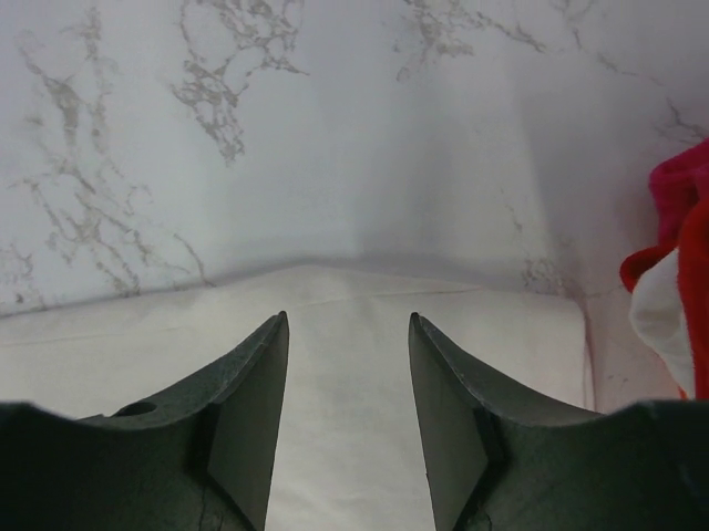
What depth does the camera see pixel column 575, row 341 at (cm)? Around 19.0 cm.
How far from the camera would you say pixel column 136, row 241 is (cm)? Around 22.3 cm.
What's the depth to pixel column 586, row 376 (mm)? Around 191 mm.
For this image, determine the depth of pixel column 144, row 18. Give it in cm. Around 20.5 cm.
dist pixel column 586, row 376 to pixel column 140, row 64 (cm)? Around 25.5 cm.
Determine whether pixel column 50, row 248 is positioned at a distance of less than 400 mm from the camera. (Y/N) Y.
